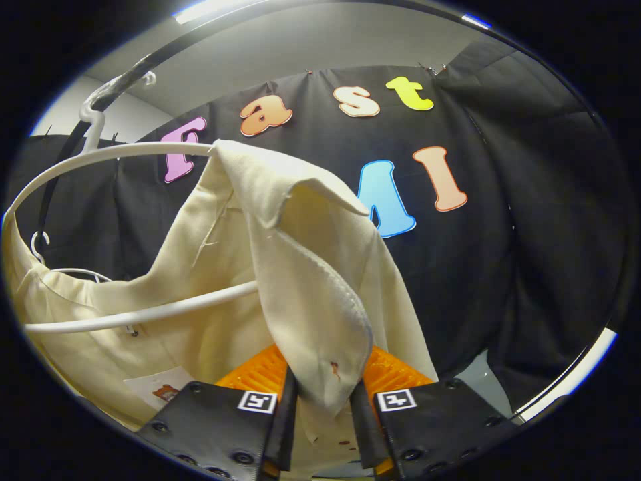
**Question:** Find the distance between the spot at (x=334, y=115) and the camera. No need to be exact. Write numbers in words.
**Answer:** six hundred fifty-eight millimetres

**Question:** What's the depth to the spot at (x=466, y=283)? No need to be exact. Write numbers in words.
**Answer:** seven hundred thirty-nine millimetres

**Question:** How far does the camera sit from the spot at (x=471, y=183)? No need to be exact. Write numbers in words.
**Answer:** six hundred eighty-seven millimetres

